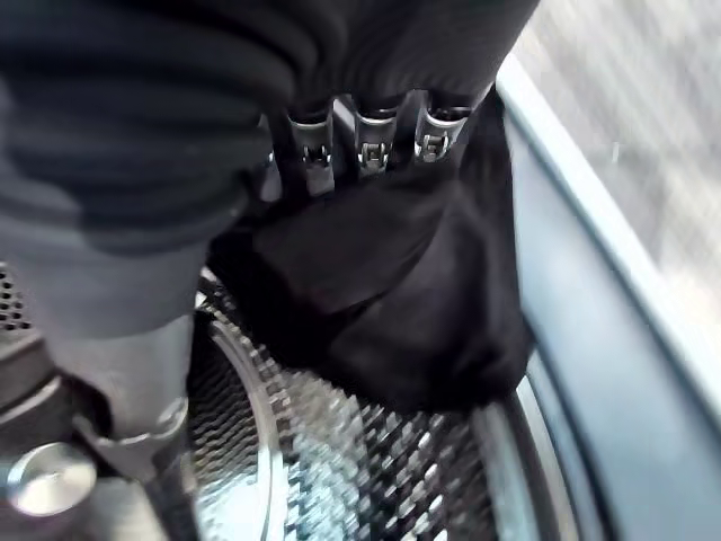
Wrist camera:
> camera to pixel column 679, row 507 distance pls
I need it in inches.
5.8
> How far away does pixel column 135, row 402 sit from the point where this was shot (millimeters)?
97
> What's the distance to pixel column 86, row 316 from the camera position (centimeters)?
6.8
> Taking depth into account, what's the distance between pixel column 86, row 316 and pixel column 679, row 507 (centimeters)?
22.2
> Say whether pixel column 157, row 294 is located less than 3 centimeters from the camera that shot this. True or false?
false
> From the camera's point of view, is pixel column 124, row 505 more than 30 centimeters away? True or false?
false
